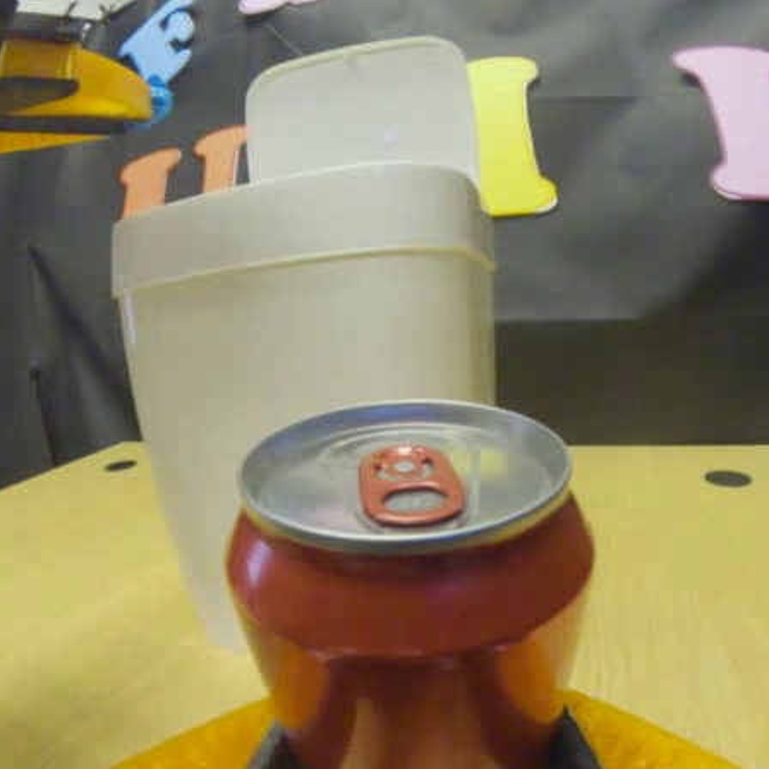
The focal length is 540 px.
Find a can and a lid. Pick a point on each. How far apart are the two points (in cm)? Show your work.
Can: at (414, 544), depth ≈ 7.4 cm
Lid: at (399, 476), depth ≈ 8.8 cm
Gap across the image ≈ 1.1 cm
Depth gap = 8.8 − 7.4 = 1.4 cm
Straight-line distance = √(gap across the image² + depth gap²) = √(1.1² + 1.4²) = 1.8 cm
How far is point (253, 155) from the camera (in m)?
0.384
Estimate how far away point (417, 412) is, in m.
0.109
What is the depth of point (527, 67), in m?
0.581
